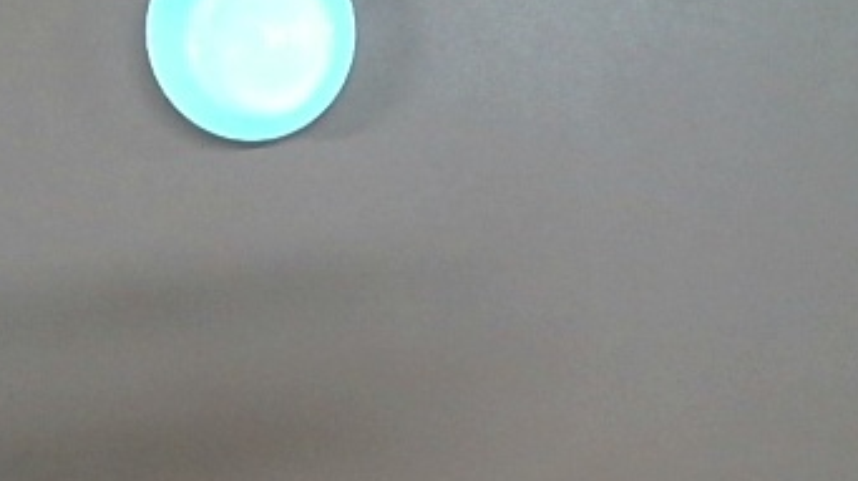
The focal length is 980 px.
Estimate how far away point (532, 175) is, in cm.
60.5
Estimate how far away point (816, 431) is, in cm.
63.2
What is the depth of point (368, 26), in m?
0.590
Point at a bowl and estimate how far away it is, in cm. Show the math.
Pixel: (247, 21)
Endpoints: (147, 32), (353, 32)
Size in pixels = 353 - 147 = 206 px
Actual size ≈ 12.2 cm
Depth = focal length · actual size / size in pixels = 980 · 12.2 / 206 = 58.0 cm
